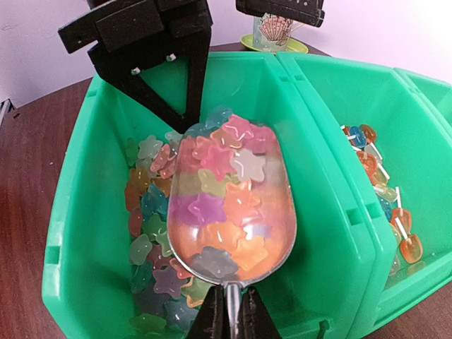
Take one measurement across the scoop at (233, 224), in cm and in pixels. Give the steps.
Real size ≈ 5.5 cm
Endpoints: (168, 216), (295, 232)
Size in pixels = √((295 − 168)² + (232 − 216)²) = 128 px
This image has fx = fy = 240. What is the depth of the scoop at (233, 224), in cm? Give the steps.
Distance = focal length × real size ÷ size in pixels = 240 × 5.5 ÷ 128 = 10.3 cm
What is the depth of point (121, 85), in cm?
12.0
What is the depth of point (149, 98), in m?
0.136
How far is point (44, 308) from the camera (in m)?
0.127
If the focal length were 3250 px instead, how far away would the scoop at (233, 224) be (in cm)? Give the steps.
Distance = focal length × real size ÷ size in pixels = 3250 × 5.5 ÷ 128 = 139.6 cm
